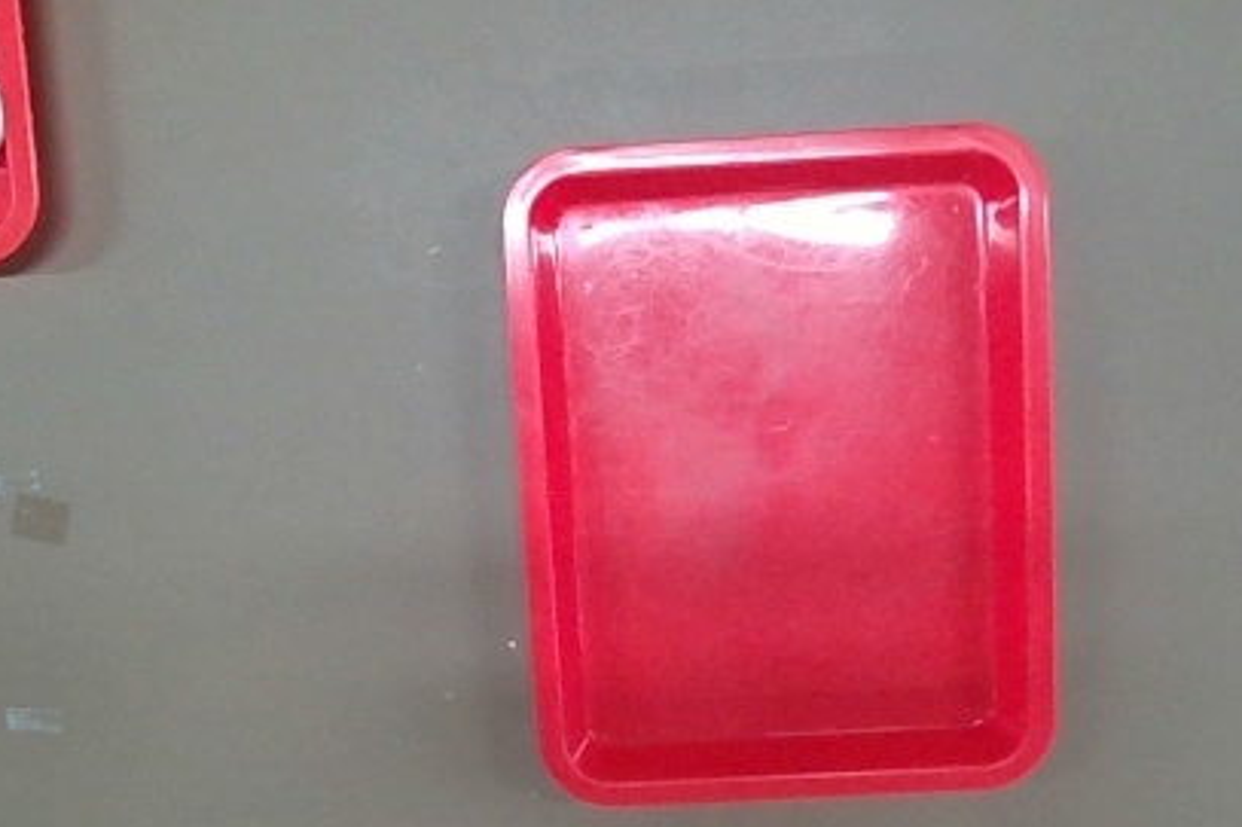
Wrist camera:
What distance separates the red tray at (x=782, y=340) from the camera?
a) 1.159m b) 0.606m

b

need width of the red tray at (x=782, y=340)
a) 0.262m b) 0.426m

a

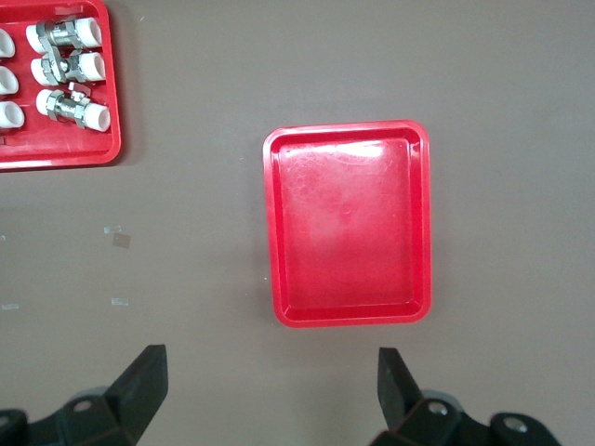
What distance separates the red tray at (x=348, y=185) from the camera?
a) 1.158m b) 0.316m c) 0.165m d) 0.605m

d

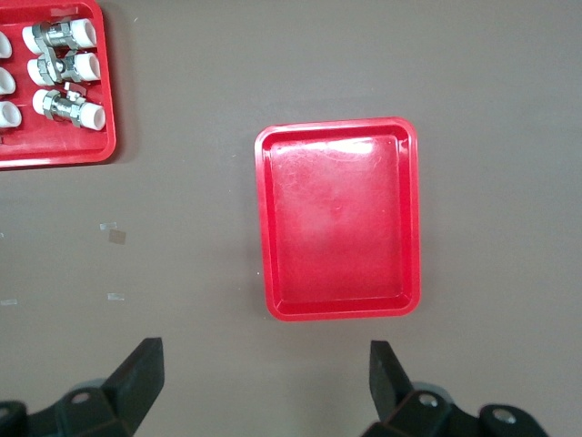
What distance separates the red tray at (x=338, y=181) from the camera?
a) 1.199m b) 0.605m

b

